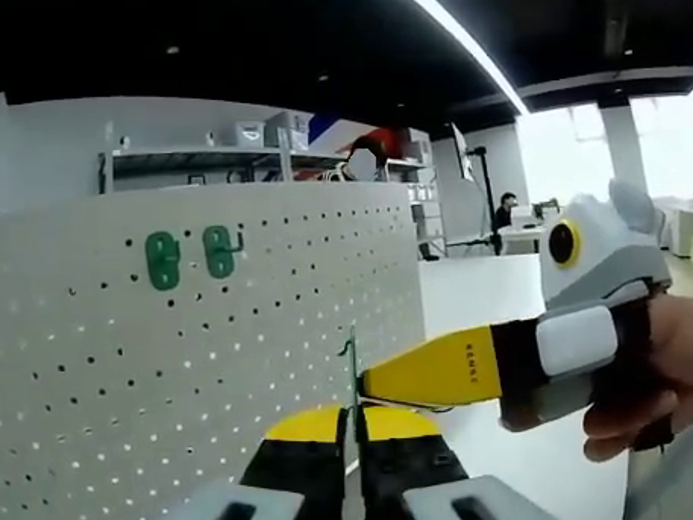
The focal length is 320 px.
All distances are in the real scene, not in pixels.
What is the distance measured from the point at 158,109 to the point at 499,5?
3371 mm

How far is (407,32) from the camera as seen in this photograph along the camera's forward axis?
2582 mm

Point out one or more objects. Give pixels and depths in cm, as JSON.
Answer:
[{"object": "white pegboard", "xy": [84, 387], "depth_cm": 16.1}]

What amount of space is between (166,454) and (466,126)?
5995mm

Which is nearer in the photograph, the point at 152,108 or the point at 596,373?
the point at 596,373

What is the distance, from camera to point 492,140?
503.0 cm

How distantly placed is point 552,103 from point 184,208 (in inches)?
235.84

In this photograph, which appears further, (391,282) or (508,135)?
(508,135)

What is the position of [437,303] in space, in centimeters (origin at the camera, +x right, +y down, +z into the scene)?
(32.5, 15.8, 111.1)

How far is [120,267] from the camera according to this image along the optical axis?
193 millimetres

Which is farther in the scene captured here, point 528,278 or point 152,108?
point 152,108

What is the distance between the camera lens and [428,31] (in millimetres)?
2584

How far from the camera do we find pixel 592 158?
3.994 m

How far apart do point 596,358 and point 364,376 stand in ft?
0.290

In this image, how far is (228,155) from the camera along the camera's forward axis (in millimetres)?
2445

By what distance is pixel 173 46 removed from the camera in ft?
6.244

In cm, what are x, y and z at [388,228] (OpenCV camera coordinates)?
(5.9, -4.4, 44.6)

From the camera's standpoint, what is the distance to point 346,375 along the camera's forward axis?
36.9 cm
